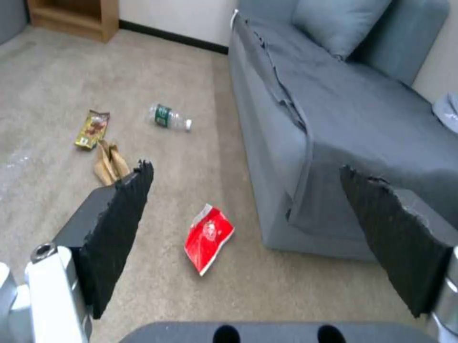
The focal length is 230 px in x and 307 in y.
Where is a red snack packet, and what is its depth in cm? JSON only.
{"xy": [212, 230], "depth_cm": 62.7}
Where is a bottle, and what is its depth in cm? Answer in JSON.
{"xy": [161, 115], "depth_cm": 94.0}
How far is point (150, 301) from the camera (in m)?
0.515
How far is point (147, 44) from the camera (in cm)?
157.6
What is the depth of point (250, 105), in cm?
89.9
